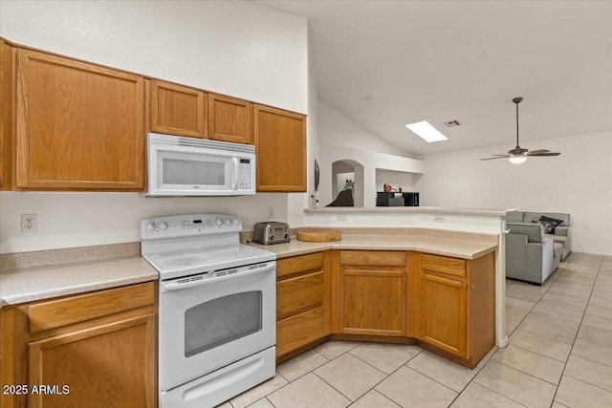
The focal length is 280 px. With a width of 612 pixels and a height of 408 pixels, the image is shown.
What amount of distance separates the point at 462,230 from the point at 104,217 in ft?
9.40

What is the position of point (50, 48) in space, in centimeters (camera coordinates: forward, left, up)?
(167, 154, 94)

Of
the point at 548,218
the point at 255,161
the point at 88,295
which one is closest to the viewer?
the point at 88,295

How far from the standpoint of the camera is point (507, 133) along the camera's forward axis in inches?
247

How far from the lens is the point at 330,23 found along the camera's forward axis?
3111 millimetres

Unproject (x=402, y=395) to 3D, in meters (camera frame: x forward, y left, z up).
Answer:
(1.79, -0.62, -1.24)

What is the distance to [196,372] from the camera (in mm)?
1620

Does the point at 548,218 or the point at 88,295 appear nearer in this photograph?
the point at 88,295

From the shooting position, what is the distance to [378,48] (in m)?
3.68

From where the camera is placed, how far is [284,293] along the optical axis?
205cm

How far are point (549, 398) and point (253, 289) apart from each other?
1996 millimetres

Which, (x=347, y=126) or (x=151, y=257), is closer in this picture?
(x=151, y=257)

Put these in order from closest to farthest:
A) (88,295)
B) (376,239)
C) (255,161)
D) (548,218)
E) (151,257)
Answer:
1. (88,295)
2. (151,257)
3. (255,161)
4. (376,239)
5. (548,218)

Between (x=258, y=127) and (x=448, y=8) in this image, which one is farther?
(x=448, y=8)

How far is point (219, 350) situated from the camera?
5.59 feet

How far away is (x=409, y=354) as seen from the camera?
2.24 m

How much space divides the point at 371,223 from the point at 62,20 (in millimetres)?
2826

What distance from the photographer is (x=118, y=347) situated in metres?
1.44

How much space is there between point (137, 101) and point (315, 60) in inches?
116

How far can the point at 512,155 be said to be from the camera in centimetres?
448

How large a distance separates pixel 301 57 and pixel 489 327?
3090mm

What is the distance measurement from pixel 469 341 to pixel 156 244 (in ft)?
7.72

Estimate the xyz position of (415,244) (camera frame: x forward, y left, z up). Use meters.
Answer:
(2.34, -0.93, -0.34)
